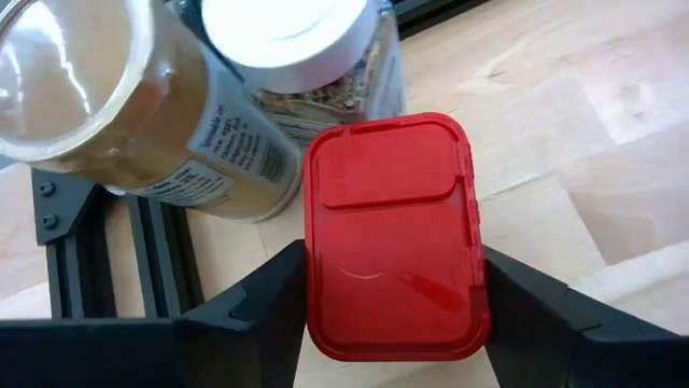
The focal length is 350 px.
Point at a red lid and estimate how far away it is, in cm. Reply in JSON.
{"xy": [398, 300], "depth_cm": 8.6}
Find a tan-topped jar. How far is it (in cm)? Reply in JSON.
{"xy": [127, 113], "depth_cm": 8.7}
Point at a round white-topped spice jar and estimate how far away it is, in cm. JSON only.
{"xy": [312, 49], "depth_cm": 8.0}
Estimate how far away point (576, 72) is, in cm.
17.1
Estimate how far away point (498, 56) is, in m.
0.18
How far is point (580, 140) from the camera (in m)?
0.17
